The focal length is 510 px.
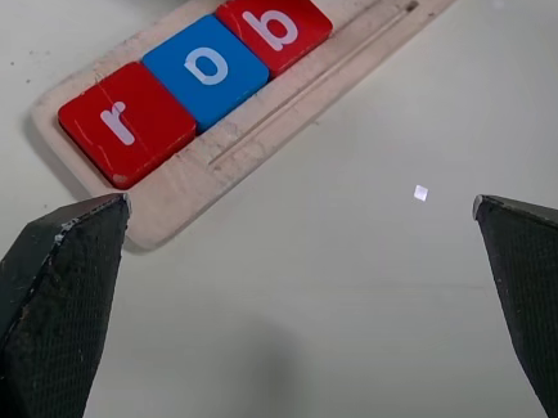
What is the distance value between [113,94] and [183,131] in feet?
0.08

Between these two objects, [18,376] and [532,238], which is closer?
[18,376]

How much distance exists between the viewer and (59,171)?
14.7cm

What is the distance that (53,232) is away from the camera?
7.2cm

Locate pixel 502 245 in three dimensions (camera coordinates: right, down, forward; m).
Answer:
(0.041, 0.007, 0.096)

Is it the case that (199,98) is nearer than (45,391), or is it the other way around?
(45,391)

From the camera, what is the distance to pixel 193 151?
15.8cm

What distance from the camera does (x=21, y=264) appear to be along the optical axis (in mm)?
67

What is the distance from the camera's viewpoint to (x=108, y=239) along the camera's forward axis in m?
0.09

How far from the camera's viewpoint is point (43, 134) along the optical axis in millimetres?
148

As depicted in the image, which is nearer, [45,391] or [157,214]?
[45,391]

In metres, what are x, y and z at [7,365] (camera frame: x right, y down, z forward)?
(-0.031, 0.018, 0.058)

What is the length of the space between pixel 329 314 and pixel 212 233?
4.2 centimetres

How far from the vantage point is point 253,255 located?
0.15m

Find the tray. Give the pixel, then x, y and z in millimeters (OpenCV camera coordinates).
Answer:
(360, 58), at (29, -54, 181)

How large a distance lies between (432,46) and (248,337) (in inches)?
4.96

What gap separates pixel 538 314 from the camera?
0.08 meters
